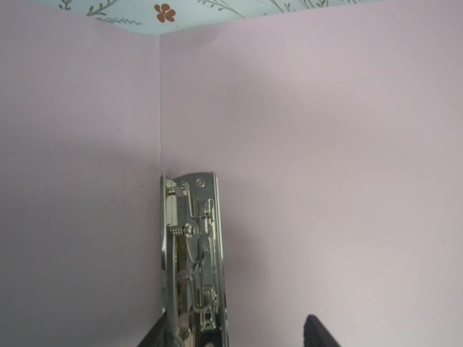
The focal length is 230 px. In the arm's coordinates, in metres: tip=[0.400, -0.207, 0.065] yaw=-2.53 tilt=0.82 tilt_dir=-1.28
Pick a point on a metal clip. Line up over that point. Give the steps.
Metal clip: pixel (192, 239)
Spot straight below the gripper: (212, 316)
Gap right in the image ≈ -0.014 m
Gap up in the image ≈ 0.039 m
Image right, in the arm's axes = (cos(yaw), sin(yaw)) = (cos(-2.53), sin(-2.53)) = (-0.819, -0.574)
Image up, in the arm's axes = (-sin(yaw), cos(yaw)) = (0.574, -0.819)
Move = gap right * image right + gap up * image up = -0.014 * (-0.819, -0.574) + 0.039 * (0.574, -0.819) = (0.034, -0.024) m
Goal = tip + move = (0.400, -0.207) + (0.034, -0.024) = (0.434, -0.231) m
Length of the move = sqrt(0.034^2 + (-0.024)^2) = 0.042 m
Lined up already (within 0.02 m)? 0.042 >= 0.02, so no
